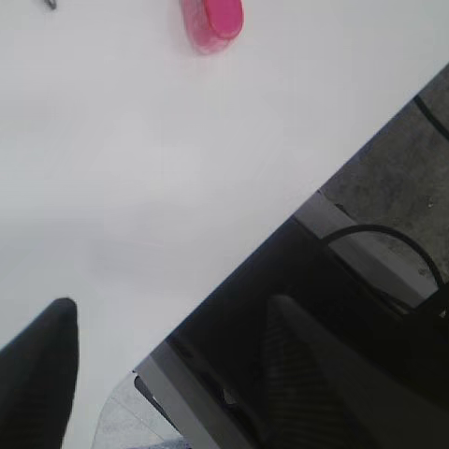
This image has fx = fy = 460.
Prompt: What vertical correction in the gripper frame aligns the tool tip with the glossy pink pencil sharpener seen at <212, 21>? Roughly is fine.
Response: up 8 centimeters

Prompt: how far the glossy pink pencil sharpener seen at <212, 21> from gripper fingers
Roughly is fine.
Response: about 15 centimeters

